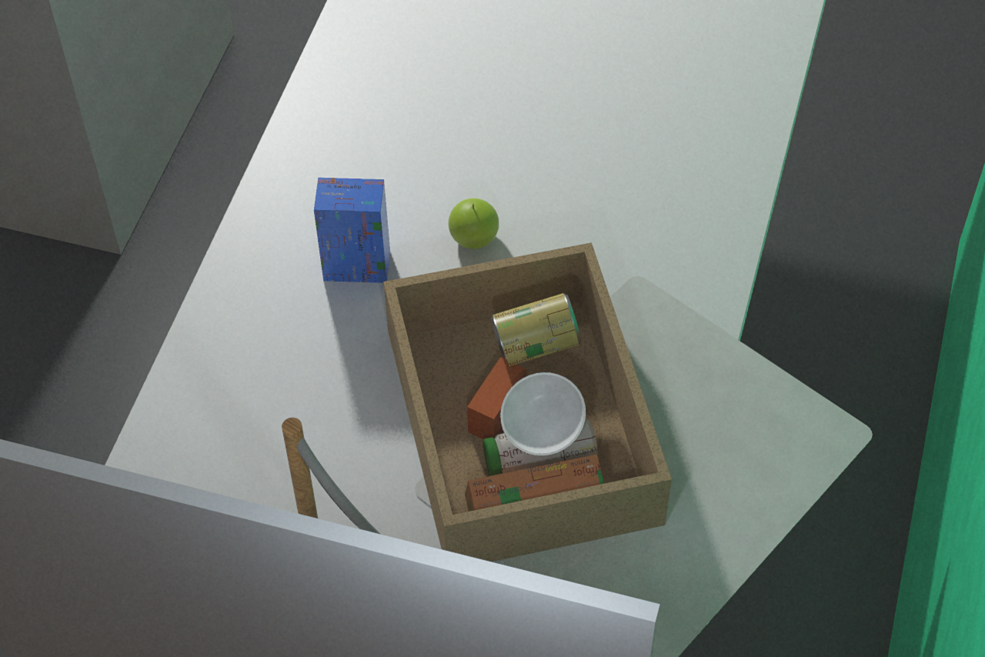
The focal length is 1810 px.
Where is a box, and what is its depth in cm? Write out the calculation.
Position in the image: (352, 229)
Endpoints: (316, 230), (388, 230)
Apparent size = 388 - 316 = 72 px
True size ~ 10.2 cm
Distance = focal length * true size / apparent size = 1810 * 10.2 / 72 = 256.4 cm
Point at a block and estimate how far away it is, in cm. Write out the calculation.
Position in the image: (492, 400)
Endpoints: (477, 436), (507, 366)
Apparent size = sqrt((507 - 477)**2 + (436 - 366)**2) = 76 px
True size ~ 10.5 cm
Distance = focal length * true size / apparent size = 1810 * 10.5 / 76 = 250.1 cm
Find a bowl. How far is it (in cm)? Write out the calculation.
Position in the image: (542, 414)
Endpoints: (501, 413), (585, 413)
Apparent size = 585 - 501 = 84 px
True size ~ 11.3 cm
Distance = focal length * true size / apparent size = 1810 * 11.3 / 84 = 243.5 cm
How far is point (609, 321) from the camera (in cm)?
247.9
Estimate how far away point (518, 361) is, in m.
2.471
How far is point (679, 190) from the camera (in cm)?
277.3
